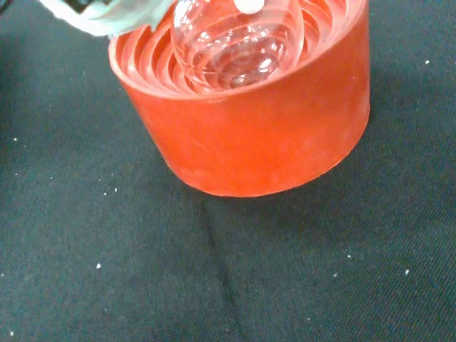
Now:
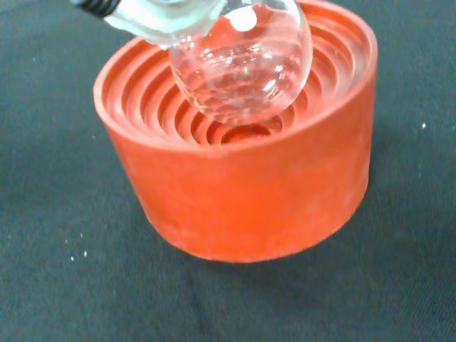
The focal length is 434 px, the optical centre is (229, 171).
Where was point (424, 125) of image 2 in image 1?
[427, 61]
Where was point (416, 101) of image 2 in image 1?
[422, 39]
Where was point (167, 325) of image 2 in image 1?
[185, 245]
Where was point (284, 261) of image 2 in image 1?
[287, 190]
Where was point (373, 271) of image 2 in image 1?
[365, 195]
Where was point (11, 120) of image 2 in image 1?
[47, 77]
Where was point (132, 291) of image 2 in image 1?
[156, 218]
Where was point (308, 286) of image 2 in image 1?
[306, 210]
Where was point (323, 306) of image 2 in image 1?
[318, 226]
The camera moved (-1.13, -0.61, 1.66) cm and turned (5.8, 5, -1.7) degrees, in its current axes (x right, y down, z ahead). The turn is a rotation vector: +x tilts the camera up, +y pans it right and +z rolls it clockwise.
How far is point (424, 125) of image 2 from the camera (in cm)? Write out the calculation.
In image 1: (427, 61)
Lens distortion: small
Corrected for the turn = (427, 61) rotated by (-5.8, -5, 1.7) degrees = (382, 115)
Parallax in x = 382 - 424 = -42 px
Pixels from centre = 382 - 229 = 153 px
Depth = (focal length * move right - pixels from centre * move ahead) / parallax = (434 * (-1.13) - 153 * 1.66) / (-42) = (-490.42 - 253.98) / (-42) = -744.4 / (-42) = 17.7 cm
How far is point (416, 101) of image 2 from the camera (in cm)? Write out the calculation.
In image 1: (422, 39)
Lens distortion: small
Corrected for the turn = (422, 39) rotated by (-5.8, -5, 1.7) degrees = (377, 94)
Parallax in x = 377 - 416 = -39 px
Pixels from centre = 377 - 229 = 148 px
Depth = (focal length * move right - pixels from centre * move ahead) / parallax = (434 * (-1.13) - 148 * 1.66) / (-39) = (-490.42 - 245.68) / (-39) = -736.1 / (-39) = 18.9 cm
